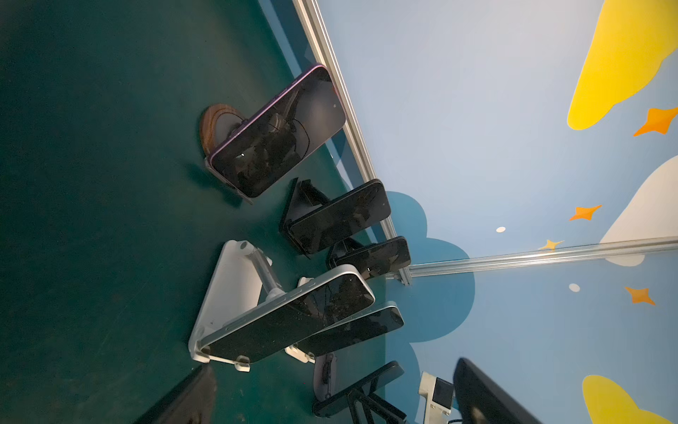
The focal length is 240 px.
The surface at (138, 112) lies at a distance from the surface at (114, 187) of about 0.064 metres.
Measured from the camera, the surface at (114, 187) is 0.171 metres away.
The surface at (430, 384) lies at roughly 0.331 metres from the camera.
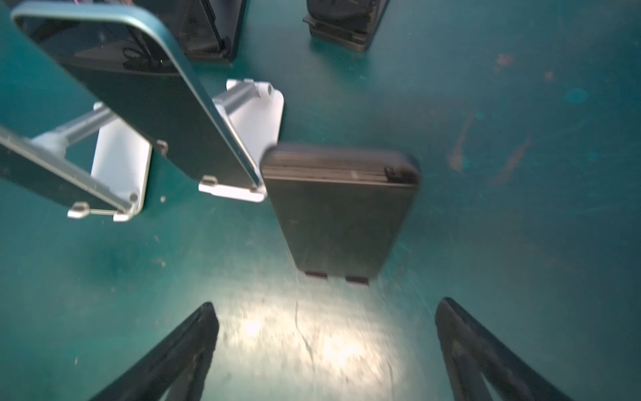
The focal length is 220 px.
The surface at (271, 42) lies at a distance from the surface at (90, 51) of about 0.191 metres.
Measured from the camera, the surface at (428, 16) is 0.238 metres away.
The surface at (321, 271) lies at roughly 0.199 metres from the camera.
